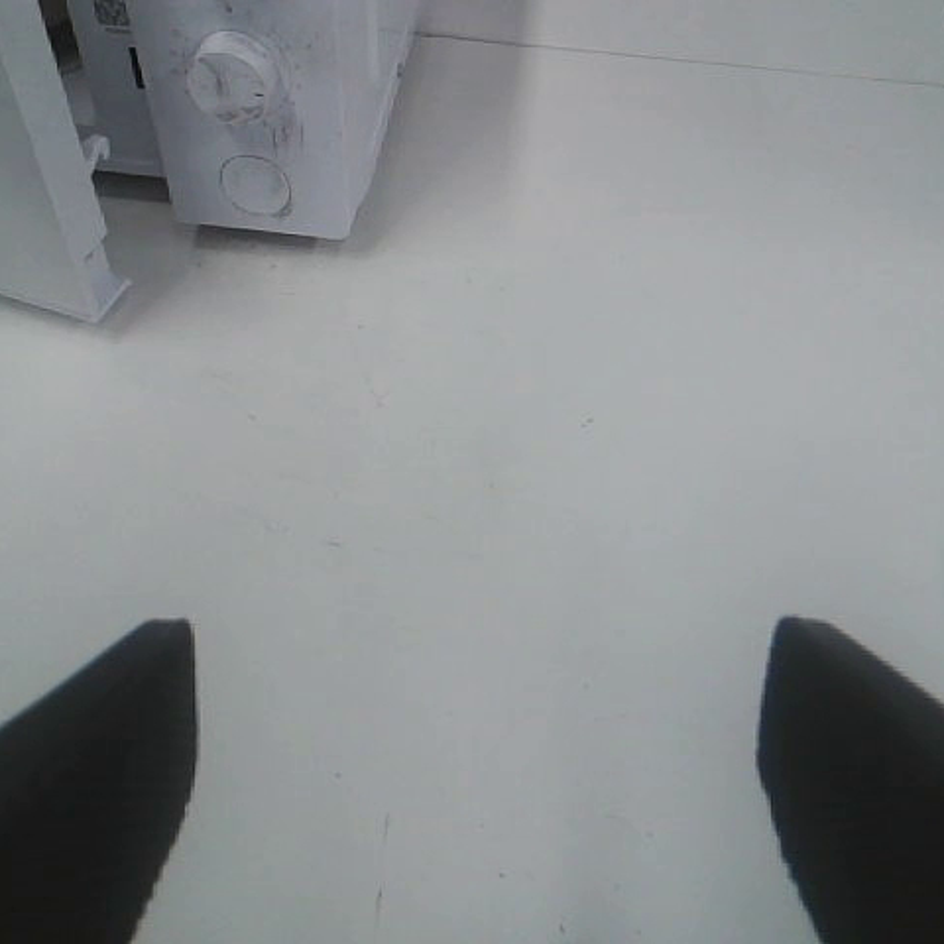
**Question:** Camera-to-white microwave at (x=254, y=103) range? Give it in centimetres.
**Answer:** The white microwave at (x=254, y=103) has a depth from the camera of 44.0cm.

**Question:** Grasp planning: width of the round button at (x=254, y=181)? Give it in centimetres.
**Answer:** To fit around the round button at (x=254, y=181), the fingers should spread 3.4cm.

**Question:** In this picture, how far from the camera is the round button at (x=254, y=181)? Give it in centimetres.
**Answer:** The round button at (x=254, y=181) is at a depth of 49.3cm.

